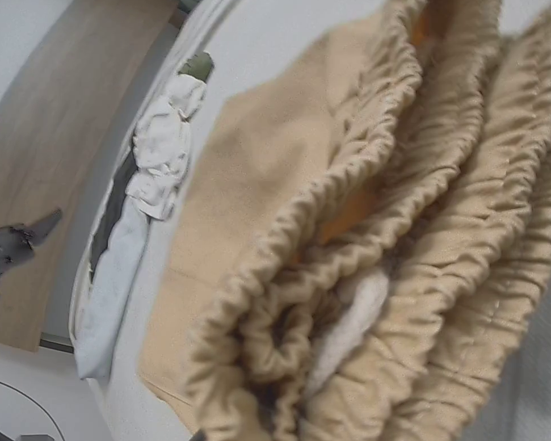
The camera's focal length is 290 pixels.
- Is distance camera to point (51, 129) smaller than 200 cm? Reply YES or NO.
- YES
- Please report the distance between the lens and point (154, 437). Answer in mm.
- 229 mm
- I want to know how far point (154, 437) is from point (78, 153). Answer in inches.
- 37.3 in
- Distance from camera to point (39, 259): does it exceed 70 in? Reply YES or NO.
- NO
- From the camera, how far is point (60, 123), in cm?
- 84.8 cm
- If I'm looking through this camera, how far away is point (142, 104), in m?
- 1.022 m
